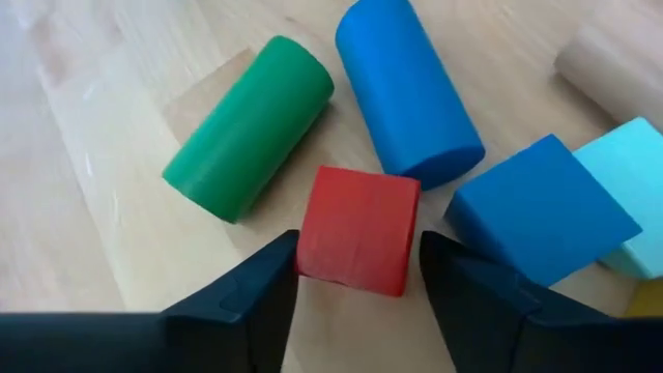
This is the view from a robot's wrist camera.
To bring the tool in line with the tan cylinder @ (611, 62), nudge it right.
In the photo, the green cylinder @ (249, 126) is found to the left of the gripper.
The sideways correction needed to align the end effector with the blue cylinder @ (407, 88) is 1 centimeter right.
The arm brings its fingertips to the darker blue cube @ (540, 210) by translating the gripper 4 centimeters right, 2 centimeters up and 2 centimeters back.
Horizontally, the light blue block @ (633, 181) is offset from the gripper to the right.
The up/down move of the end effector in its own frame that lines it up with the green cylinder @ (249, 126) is 4 centimeters up.
